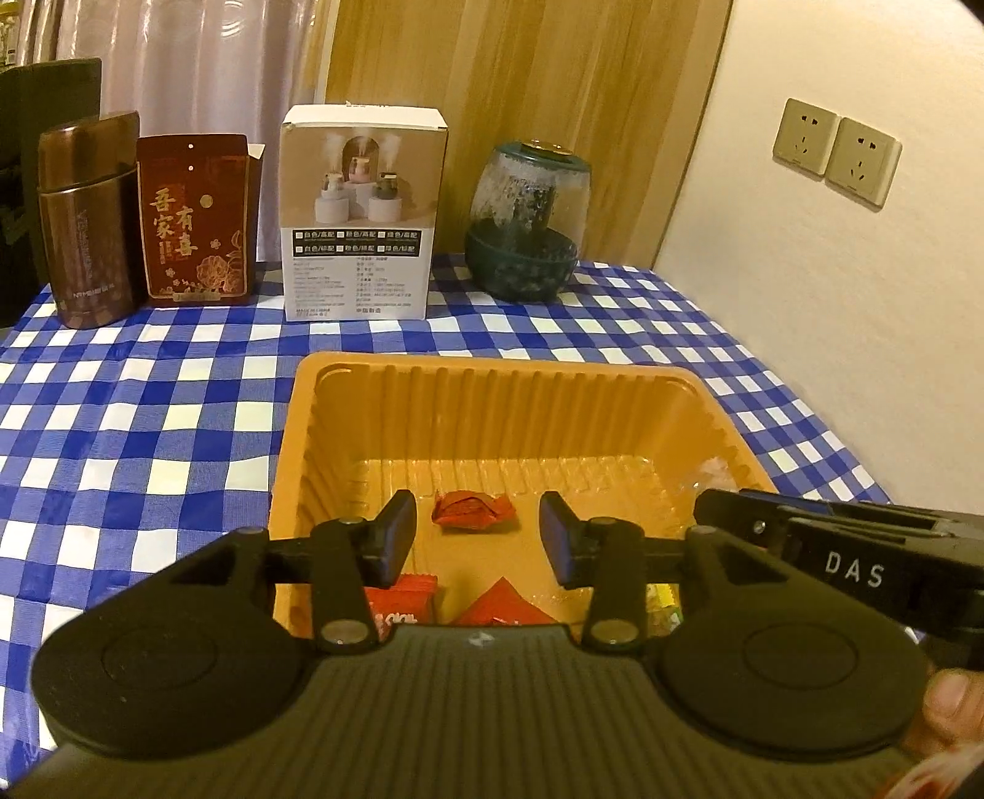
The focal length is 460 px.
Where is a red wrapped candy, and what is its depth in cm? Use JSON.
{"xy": [471, 511], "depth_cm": 24.8}
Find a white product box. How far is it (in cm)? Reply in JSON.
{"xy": [363, 216], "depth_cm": 35.2}
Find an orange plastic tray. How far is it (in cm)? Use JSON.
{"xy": [492, 363], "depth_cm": 28.2}
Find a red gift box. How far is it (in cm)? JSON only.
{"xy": [194, 222], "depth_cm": 32.9}
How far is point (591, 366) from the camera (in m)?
0.30
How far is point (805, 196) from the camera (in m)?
0.41
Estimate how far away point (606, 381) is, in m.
0.30
